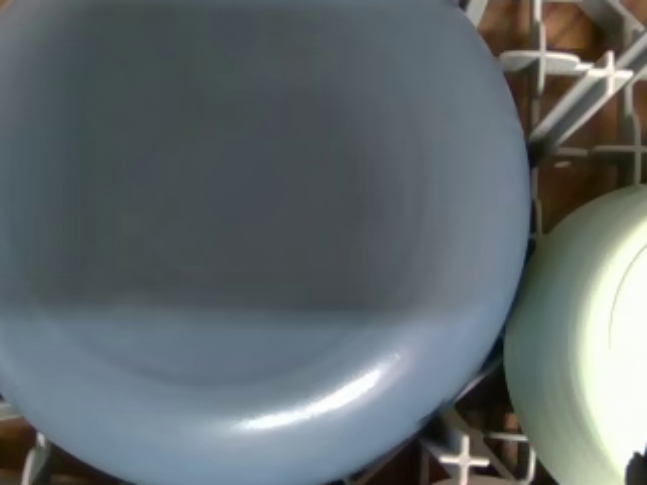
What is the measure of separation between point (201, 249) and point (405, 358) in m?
0.063

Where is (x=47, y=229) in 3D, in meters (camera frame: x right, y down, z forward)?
(-0.076, -0.004, 0.178)

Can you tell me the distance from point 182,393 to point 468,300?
8.2 centimetres

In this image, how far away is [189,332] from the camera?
6.91 inches

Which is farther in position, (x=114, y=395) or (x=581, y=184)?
(x=581, y=184)

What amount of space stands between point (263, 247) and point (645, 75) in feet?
0.624

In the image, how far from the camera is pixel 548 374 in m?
0.195

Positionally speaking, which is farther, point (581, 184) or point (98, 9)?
point (581, 184)

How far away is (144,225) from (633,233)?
0.134 meters

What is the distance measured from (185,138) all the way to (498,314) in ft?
0.338

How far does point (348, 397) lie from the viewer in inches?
7.04

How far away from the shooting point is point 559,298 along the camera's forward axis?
0.194 meters

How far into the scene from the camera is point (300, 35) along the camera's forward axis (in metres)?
0.183

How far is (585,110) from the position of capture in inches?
8.09

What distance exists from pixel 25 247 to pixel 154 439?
6.4 cm

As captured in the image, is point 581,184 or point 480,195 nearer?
point 480,195

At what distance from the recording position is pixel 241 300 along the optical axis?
0.176 m

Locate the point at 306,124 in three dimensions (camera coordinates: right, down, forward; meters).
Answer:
(-0.005, -0.032, 0.181)

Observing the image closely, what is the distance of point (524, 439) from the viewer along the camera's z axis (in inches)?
9.56

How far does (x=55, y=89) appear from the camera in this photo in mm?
182

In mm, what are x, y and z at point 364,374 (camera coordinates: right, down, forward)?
(11, 36, 178)
